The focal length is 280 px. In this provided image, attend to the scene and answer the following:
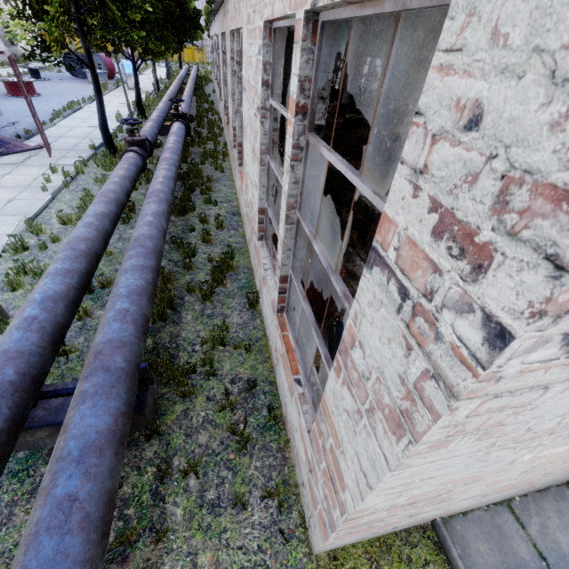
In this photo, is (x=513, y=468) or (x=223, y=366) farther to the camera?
(x=223, y=366)

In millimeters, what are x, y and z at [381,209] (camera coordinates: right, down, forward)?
(515, -397, 1504)

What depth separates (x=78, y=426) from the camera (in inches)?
101

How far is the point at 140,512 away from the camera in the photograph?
3.14m

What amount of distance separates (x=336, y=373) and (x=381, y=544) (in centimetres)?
259

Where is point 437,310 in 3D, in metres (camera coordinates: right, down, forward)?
(0.54, 0.09, 1.00)

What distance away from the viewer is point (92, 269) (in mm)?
4648

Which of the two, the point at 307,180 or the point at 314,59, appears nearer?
the point at 314,59

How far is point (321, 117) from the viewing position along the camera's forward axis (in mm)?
2570

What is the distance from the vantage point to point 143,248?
477 centimetres

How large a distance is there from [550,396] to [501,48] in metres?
1.22

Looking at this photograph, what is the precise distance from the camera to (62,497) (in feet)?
7.13

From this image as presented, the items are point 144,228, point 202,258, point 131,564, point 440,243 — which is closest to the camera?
point 440,243

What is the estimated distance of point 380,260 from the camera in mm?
1326

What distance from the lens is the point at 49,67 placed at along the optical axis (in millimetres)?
30844

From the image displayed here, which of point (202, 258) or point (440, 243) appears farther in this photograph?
point (202, 258)

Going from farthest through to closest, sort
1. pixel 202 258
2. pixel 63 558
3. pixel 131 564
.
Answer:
pixel 202 258 > pixel 131 564 > pixel 63 558

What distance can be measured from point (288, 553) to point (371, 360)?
9.48ft

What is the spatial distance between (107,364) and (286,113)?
11.2ft

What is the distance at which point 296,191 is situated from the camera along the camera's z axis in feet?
9.77

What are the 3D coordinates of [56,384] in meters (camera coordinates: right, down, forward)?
(-2.92, 1.28, 3.65)

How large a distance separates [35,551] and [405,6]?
382 centimetres

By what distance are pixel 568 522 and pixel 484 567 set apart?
1326 mm
